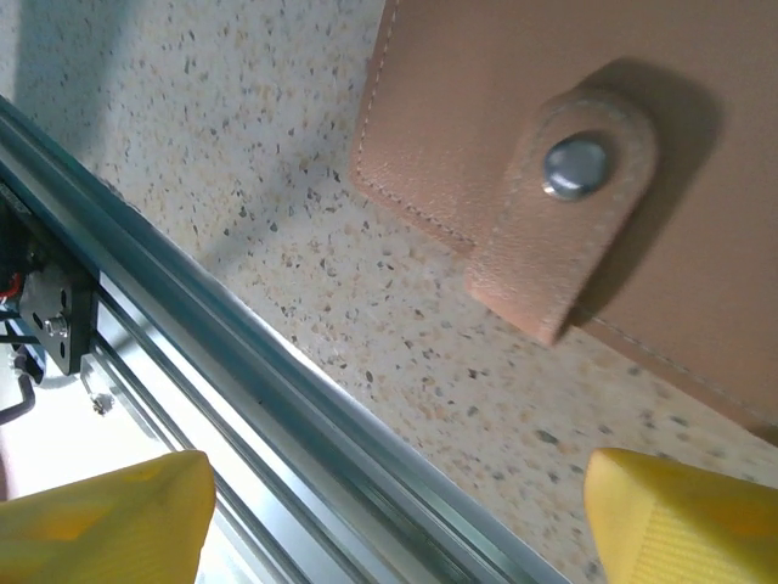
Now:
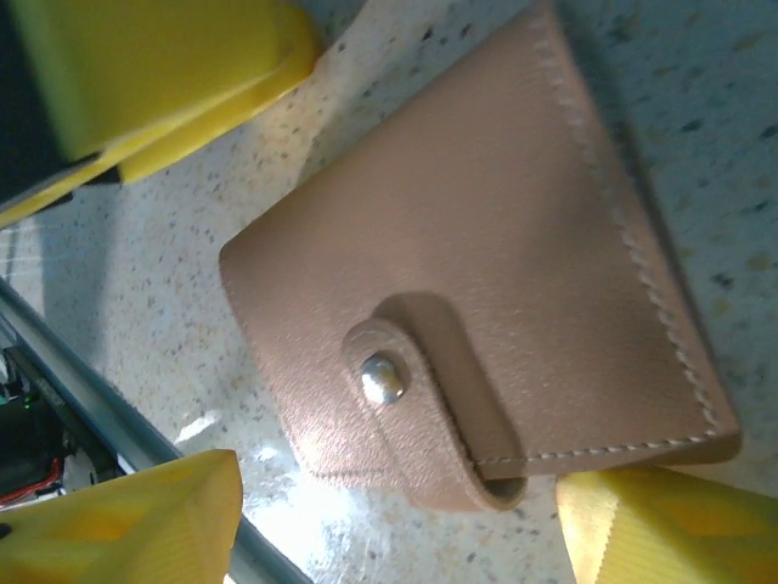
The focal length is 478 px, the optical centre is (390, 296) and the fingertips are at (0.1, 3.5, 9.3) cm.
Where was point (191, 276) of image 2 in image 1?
[266, 20]
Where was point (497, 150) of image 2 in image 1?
out of view
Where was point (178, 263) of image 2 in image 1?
[248, 3]
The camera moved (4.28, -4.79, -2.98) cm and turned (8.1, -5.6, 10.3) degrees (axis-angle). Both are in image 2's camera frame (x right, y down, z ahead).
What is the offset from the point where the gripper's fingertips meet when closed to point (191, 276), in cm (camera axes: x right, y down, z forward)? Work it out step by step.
Match in image 1: (266, 20)
Lens distortion: small
With the camera's turn undone = (266, 20) rotated by (-8.1, 5.6, -10.3) degrees = (284, 128)
Parallax in y = 128 - 276 = -148 px
Pixels from centre = 128 - 296 = -168 px
Depth = (focal length * move down - pixels from centre * move ahead) / parallax = (478 * (-4.79) - (-168) * (-2.98)) / (-148) = (-2289.62 - 500.64) / (-148) = -2790.26 / (-148) = 18.9 cm
Right of the camera = (x - centre x) * depth / focal length = (191 - 390) * 18.9 / 478 = -7.9 cm
Down from the camera = (y - centre y) * depth / focal length = (276 - 296) * 18.9 / 478 = -0.8 cm
Offset = (right, down, depth) - fingertips = (-7.9, -0.8, 18.9) - (0.1, 3.5, 9.3) = (-8.0, -4.3, 9.6) cm
Between the fingers? no
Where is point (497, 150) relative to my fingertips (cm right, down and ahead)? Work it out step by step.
Match in image 1: out of view, so can't triangulate
Depth by eye: about 7.6 cm
Right of the camera = (x - centre x) * depth / focal length = (497 - 390) * 7.6 / 478 = 1.7 cm
Down from the camera = (y - centre y) * depth / focal length = (150 - 296) * 7.6 / 478 = -2.3 cm
Offset = (right, down, depth) - fingertips = (1.7, -2.3, 7.6) - (0.1, 3.5, 9.3) = (1.6, -5.8, -1.7) cm
Between the fingers? no
